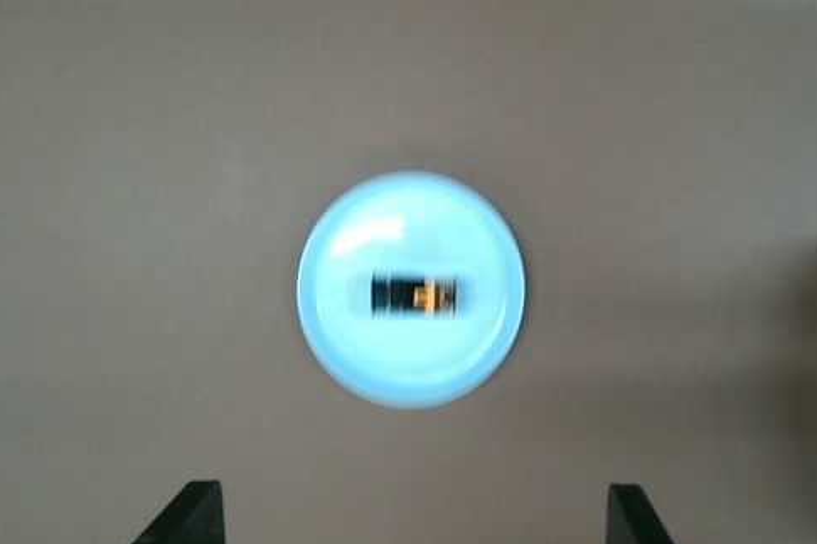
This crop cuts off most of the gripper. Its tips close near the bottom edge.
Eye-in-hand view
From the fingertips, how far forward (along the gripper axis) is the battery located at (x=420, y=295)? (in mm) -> 360
